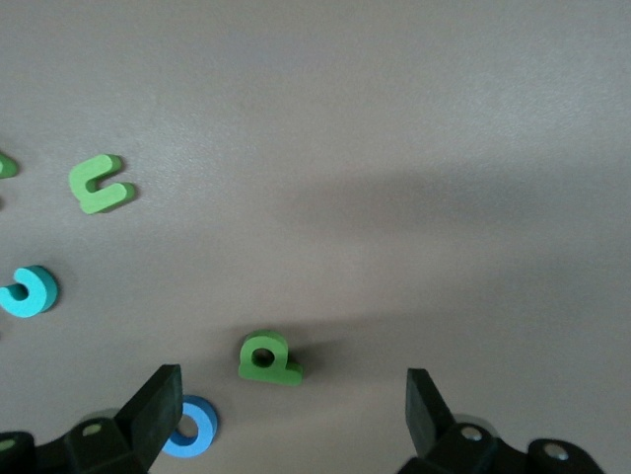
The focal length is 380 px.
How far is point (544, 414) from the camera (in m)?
0.206
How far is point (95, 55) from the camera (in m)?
0.177
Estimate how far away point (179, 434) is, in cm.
20.6
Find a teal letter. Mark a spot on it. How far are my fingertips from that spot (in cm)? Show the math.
Where the fingertips would meet: pixel (294, 385), depth ≈ 16.4 cm
Teal letter: pixel (31, 290), depth ≈ 18.6 cm
Ahead = object depth - fingertip depth = 18.6 - 16.4 = 2.2 cm
Right of the fingertips ≈ -13.1 cm
Down from the fingertips ≈ -3.8 cm
Straight-line distance = √(ahead² + right² + down²) = √(2.2² + (-13.1)² + (-3.8)²) = 13.8 cm
